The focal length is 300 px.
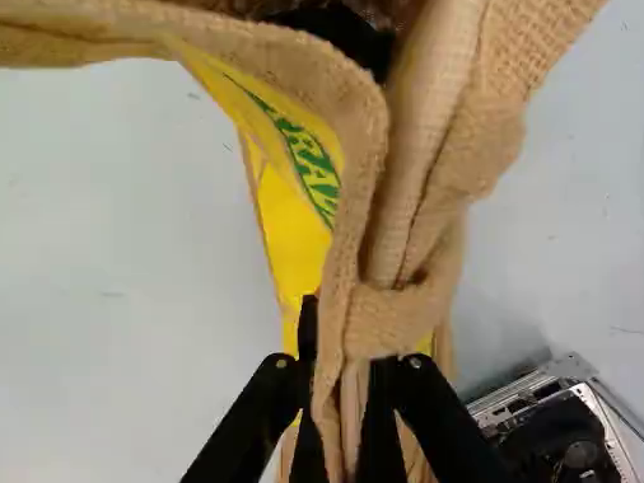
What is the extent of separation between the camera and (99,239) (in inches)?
22.36

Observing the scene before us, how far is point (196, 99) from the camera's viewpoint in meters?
0.489

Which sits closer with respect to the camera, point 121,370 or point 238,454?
point 238,454

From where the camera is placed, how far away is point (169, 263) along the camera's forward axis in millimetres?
566

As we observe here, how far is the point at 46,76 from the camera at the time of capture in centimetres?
50.2

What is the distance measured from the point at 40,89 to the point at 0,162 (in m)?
0.152

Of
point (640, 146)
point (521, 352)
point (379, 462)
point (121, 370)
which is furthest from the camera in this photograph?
point (121, 370)

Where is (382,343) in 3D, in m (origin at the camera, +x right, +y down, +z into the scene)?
(0.024, 0.040, 0.120)

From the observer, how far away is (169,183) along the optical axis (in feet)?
1.735

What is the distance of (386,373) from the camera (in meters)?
0.123

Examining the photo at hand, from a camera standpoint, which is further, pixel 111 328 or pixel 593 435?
pixel 111 328

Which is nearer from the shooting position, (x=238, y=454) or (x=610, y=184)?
(x=238, y=454)

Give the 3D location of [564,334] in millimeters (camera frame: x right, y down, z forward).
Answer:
(459, 177, 546)

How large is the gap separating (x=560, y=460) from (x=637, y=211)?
0.428 meters

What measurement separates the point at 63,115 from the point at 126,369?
0.473 metres

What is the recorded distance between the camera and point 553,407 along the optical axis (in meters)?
0.478

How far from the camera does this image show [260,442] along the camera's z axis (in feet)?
0.356

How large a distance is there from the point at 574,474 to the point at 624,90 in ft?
1.997

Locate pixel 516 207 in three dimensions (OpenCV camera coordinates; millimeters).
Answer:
(329, -58, 494)

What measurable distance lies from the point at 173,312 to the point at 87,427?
1.179 feet

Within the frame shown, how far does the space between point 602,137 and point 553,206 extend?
0.418ft

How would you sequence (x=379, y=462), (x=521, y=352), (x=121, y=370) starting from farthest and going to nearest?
(x=121, y=370), (x=521, y=352), (x=379, y=462)

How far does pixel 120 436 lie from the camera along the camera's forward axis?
68.1 cm
